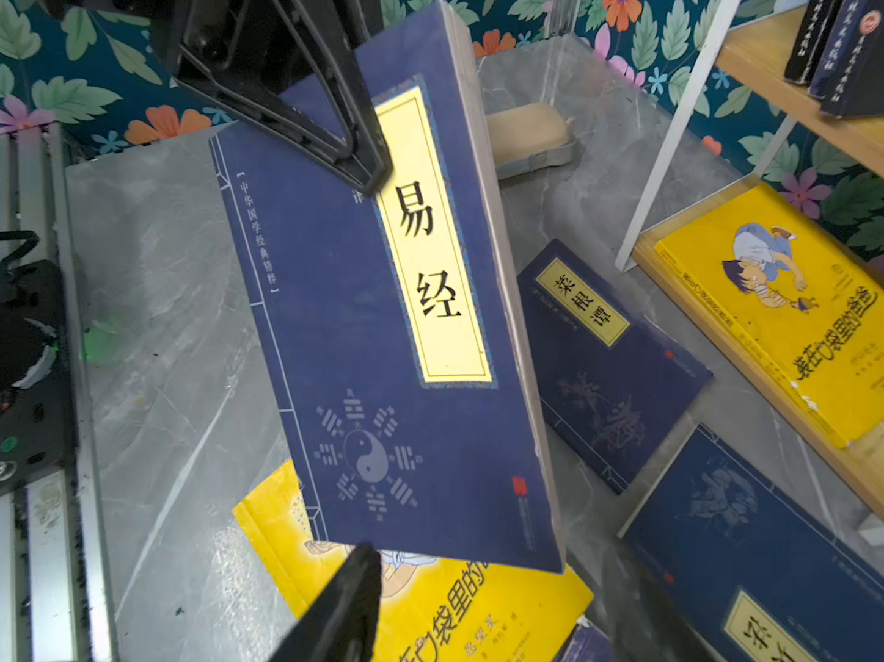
If this photo were mirrored left-to-right, would the yellow book at x=847, y=353 then appear to the right of the labelled navy book at x=619, y=381?
No
In image pixels, stepping by dx = x of the labelled navy book at x=619, y=381 minus x of the yellow book at x=847, y=353 moves you which way, left or right?
Left
